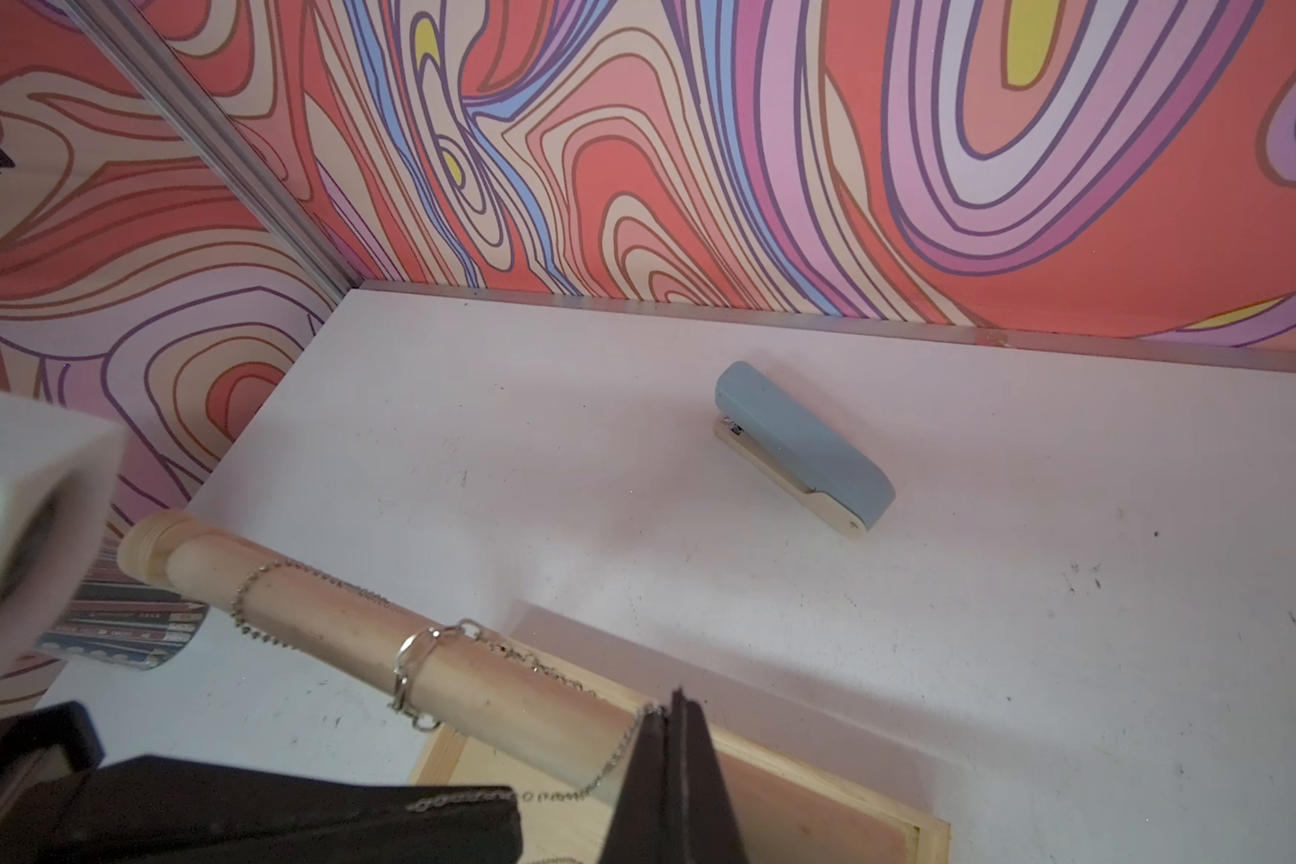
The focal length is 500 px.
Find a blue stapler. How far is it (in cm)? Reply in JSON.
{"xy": [802, 454], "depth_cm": 36.0}
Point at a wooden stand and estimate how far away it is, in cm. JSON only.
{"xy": [827, 836], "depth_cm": 9.7}
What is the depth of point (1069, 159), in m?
0.349
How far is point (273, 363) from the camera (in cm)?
63.5
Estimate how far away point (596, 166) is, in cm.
45.9
